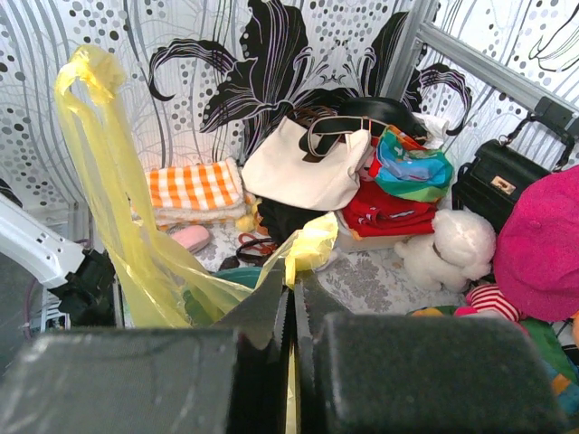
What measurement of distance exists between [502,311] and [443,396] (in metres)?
0.723

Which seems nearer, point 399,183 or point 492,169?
point 492,169

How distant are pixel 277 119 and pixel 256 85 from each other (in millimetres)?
114

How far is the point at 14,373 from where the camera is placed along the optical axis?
32mm

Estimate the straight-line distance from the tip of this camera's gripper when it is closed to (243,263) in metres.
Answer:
0.636

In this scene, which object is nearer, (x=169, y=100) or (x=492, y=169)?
(x=492, y=169)

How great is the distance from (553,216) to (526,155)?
20.3 centimetres

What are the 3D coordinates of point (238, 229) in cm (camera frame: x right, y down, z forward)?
(-12.4, 1.7, 83.0)

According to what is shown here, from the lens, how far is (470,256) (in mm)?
652

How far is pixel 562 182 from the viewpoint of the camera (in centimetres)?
50.3

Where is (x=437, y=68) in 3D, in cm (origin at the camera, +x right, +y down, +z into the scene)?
(34.1, -35.8, 81.1)

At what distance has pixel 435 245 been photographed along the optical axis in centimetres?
71.9

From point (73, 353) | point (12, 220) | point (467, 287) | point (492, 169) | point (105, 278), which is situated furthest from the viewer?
point (467, 287)

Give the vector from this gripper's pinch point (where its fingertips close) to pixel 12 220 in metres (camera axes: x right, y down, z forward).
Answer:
(-0.351, -0.021, 0.287)

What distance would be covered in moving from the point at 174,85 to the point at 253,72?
0.175 metres

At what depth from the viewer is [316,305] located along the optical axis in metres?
0.092

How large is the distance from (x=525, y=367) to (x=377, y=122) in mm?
814

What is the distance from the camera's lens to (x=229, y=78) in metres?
0.770

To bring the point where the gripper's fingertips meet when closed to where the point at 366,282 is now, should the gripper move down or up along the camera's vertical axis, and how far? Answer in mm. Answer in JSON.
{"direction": "down", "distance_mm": 117}

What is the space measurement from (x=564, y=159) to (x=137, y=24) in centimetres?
77.9

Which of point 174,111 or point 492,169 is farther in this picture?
point 174,111

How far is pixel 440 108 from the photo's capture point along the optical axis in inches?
32.66

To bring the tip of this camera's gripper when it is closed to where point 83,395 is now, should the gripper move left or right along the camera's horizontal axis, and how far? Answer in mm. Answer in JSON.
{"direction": "left", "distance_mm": 18}

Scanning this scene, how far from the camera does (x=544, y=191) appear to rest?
51.6cm

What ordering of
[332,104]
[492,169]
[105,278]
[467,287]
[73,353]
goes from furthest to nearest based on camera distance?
[332,104] > [467,287] > [492,169] > [105,278] > [73,353]

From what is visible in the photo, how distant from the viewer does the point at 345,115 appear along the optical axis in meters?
0.837

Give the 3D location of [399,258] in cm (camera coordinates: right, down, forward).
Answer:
(26.1, 8.7, 84.6)
